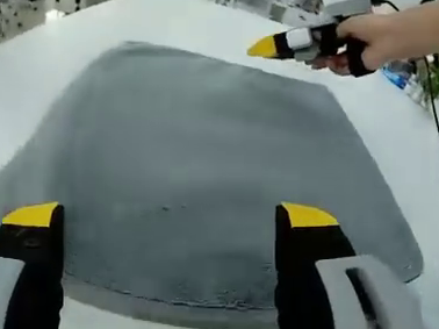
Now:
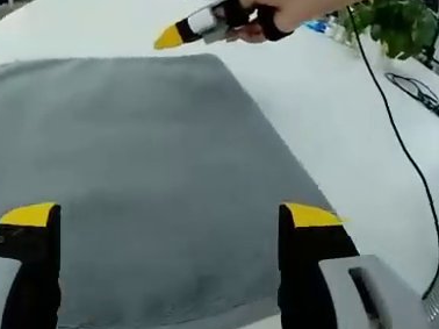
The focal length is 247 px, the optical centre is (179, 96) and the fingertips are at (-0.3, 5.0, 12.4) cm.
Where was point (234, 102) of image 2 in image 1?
[340, 128]
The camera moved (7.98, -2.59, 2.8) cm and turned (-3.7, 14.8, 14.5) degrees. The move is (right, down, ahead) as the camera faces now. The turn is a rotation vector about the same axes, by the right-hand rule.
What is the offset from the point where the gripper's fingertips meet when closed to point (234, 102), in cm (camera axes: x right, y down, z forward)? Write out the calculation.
Same point in image 1: (340, 128)
Lens distortion: too large to triangulate
Estimated depth ≈ 30.8 cm
Right of the camera ≈ 7.0 cm
Down from the camera ≈ 0.9 cm
From the fingertips = (right, down, depth) - fingertips = (7.0, 0.9, 30.8) - (-0.3, 5.0, 12.4) = (7.3, -4.1, 18.4) cm
Is that point where the fingertips would close? no
